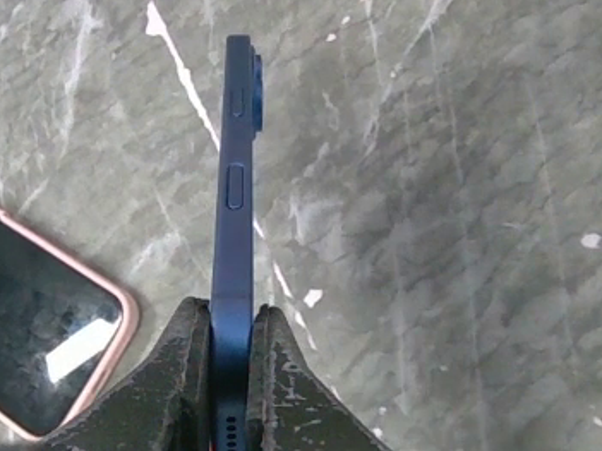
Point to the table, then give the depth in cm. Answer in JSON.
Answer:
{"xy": [577, 330], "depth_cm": 28.5}

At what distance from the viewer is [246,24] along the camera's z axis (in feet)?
1.173

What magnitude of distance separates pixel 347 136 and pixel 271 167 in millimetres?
36

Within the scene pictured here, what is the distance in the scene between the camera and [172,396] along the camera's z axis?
94 millimetres

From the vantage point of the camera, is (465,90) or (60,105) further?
(60,105)

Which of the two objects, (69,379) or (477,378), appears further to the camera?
(69,379)

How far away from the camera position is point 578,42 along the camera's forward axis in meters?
0.318

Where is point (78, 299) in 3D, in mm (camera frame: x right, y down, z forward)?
(-98, 32, 322)

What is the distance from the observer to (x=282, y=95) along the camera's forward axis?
34.2 centimetres

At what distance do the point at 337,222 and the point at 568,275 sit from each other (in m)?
0.095

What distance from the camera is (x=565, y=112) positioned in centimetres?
31.0

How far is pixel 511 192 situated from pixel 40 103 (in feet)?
0.767

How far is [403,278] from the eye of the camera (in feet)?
1.004

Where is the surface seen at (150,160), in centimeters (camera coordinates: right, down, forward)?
(-7.2, -3.1, 34.8)

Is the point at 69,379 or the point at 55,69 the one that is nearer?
the point at 69,379

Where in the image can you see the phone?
(237,180)

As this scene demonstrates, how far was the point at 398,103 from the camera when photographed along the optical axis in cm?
32.8

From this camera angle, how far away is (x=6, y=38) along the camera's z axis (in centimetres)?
38.9

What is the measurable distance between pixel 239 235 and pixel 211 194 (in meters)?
0.198
